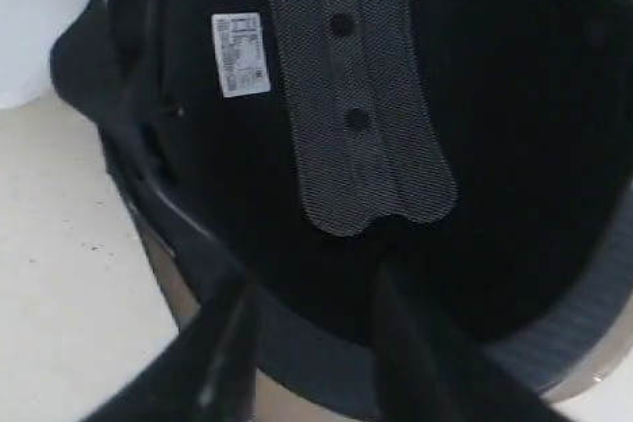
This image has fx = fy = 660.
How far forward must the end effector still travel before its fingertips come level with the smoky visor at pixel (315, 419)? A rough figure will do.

12 cm

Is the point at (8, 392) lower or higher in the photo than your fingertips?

lower

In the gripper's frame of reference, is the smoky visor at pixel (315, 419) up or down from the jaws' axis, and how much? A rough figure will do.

down: 14 cm

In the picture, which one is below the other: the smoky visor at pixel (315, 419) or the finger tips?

the smoky visor at pixel (315, 419)

